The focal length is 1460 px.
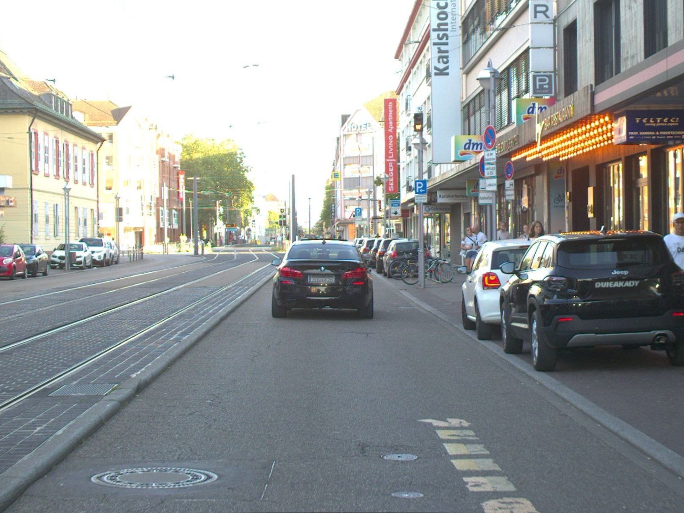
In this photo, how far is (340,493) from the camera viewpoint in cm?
887

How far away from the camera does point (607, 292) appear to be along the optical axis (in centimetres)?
1540

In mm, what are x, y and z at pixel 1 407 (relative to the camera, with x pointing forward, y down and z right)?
(12602, 1291, -2926)

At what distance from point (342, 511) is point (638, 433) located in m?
3.92

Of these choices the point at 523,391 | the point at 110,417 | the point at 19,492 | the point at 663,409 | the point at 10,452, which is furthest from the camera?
the point at 523,391

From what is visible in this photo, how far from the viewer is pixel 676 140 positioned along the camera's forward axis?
2361 centimetres

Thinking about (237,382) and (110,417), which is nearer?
(110,417)

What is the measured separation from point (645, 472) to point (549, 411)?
3241 millimetres

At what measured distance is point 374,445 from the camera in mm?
10770

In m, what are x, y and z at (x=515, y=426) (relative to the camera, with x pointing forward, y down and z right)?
(11.96, 1.37, 1.42)

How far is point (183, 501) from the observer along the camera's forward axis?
27.9ft

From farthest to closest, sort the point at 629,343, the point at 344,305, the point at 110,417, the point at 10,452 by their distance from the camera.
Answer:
the point at 344,305, the point at 629,343, the point at 110,417, the point at 10,452

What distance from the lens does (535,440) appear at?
11.2 metres

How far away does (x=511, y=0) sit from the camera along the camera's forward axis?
5130cm

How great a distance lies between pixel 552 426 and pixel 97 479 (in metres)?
4.33

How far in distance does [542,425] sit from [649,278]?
13.6 ft

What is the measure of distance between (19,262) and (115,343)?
134ft

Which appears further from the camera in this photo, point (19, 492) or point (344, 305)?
point (344, 305)

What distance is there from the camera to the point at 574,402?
13.9 m

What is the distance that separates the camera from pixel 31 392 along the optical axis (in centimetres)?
1386

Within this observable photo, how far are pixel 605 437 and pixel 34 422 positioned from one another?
4485 mm

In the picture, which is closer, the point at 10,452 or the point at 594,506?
the point at 594,506

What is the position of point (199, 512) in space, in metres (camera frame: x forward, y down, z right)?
(8.20, 1.42, -0.80)
